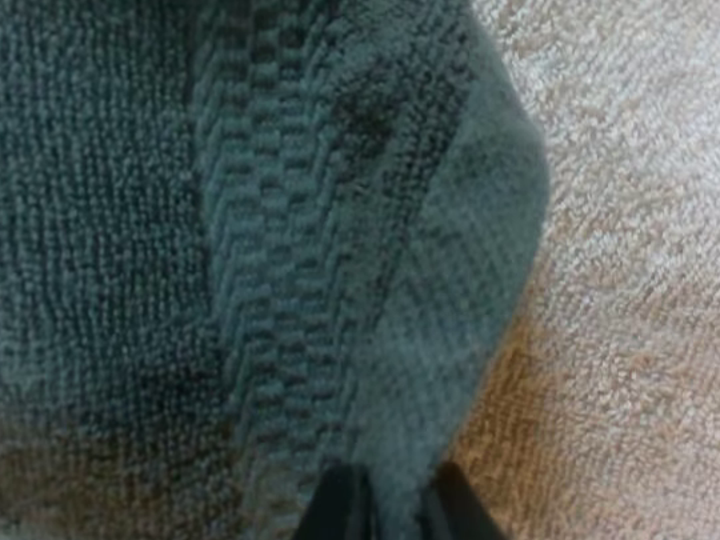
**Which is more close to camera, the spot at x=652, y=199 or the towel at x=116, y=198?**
towel at x=116, y=198

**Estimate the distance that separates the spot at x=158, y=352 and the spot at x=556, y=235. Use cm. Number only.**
9.8

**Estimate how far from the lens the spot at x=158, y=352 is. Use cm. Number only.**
14.8

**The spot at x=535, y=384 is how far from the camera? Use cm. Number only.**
20.0

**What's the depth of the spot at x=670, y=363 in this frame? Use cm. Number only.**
20.5

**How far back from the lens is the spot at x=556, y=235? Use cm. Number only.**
19.4

